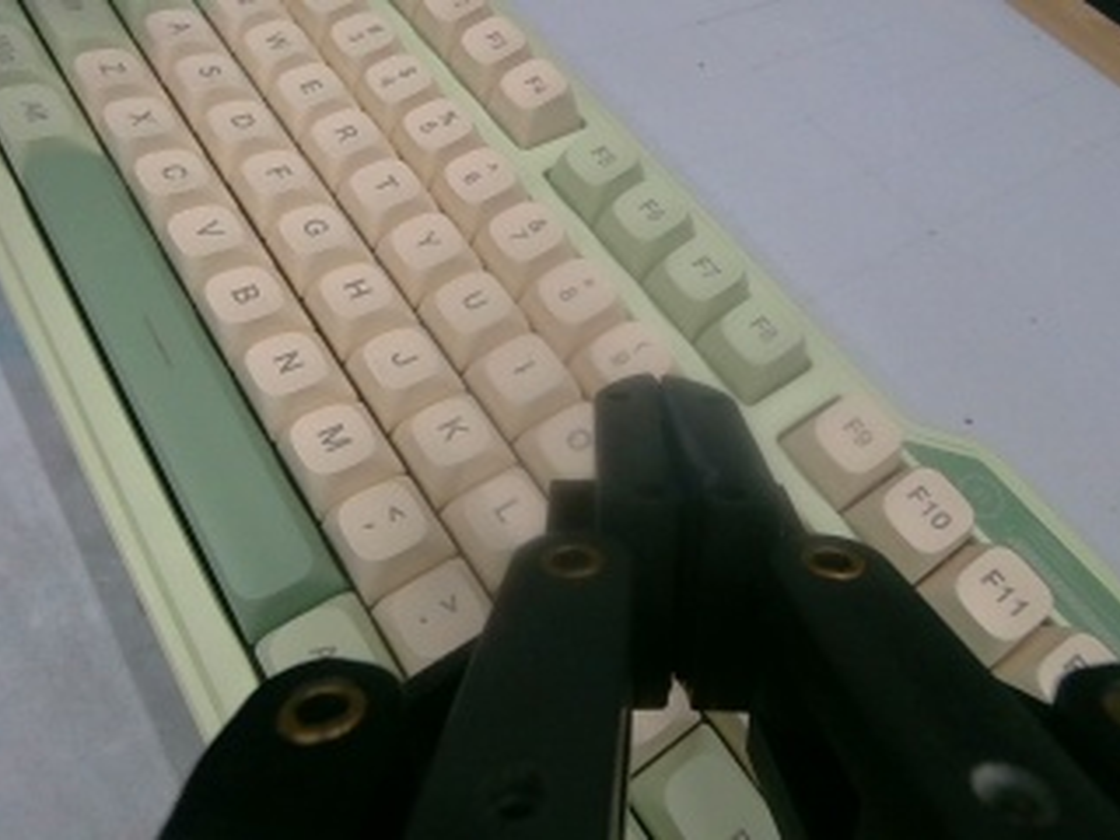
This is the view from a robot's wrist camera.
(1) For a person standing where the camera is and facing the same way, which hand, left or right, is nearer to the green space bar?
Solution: left
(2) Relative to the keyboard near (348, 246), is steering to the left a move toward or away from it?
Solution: toward
